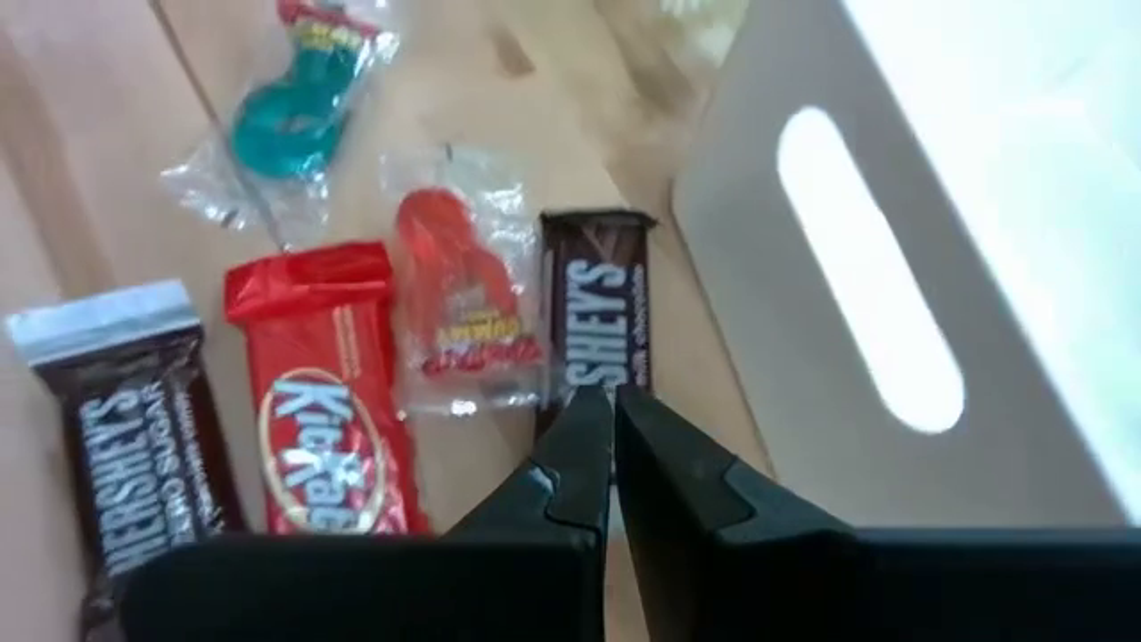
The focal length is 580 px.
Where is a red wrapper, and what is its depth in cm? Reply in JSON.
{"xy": [307, 300], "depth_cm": 12.8}
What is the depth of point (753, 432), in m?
0.147
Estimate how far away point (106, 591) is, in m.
0.108
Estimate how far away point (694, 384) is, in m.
0.150
